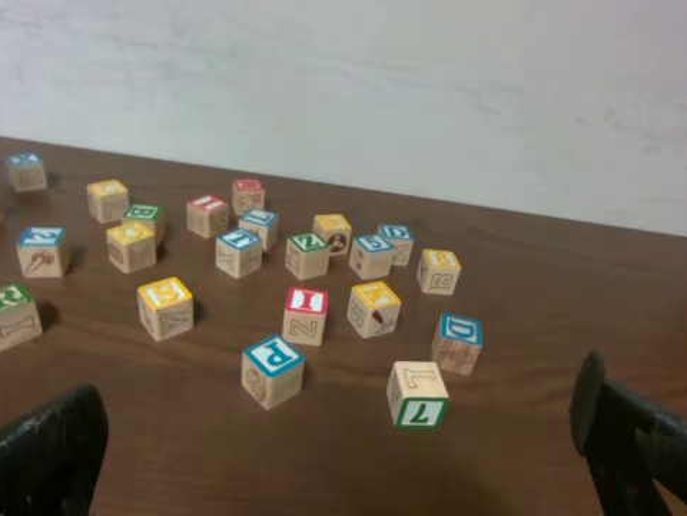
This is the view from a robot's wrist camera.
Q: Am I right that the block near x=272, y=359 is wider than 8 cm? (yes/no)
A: no
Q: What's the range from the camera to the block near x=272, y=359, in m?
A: 0.293 m
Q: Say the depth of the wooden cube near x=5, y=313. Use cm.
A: 29.6 cm
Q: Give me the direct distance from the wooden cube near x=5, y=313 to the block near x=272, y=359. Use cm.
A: 17.6 cm
